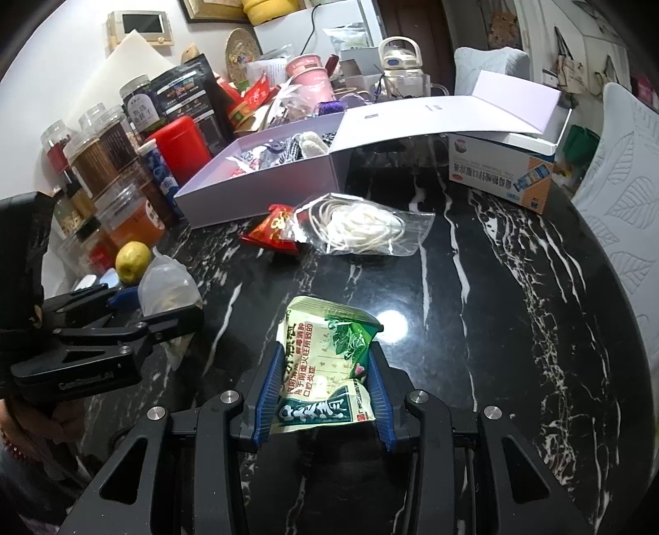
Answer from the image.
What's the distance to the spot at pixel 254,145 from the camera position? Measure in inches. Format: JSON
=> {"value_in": 16.8}
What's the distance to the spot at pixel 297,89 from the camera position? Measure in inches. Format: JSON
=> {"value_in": 14.1}
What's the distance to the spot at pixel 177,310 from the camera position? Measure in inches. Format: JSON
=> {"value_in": 5.5}
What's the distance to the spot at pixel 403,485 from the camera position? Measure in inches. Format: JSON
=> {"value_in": 3.6}
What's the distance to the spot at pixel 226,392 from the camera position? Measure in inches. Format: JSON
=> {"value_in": 3.0}
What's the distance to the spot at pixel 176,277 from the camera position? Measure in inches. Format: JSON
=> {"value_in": 5.8}
